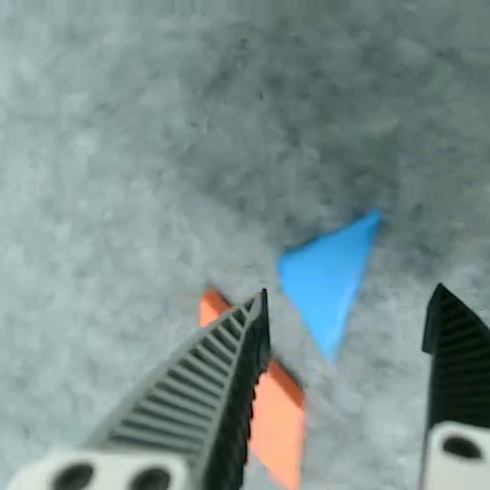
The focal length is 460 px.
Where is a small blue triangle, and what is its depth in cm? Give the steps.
Position in the image: (322, 273)
Opposite edges: (280, 260), (358, 286)
Apparent size = sqrt((358 - 280)^2 + (286 - 260)^2) = 82 px
Physical size ≈ 2.8 cm
Depth = focal length * physical size / apparent size = 460 * 2.8 / 82 = 15.7 cm
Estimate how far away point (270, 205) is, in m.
0.15
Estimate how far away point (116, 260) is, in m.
0.18
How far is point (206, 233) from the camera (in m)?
0.17
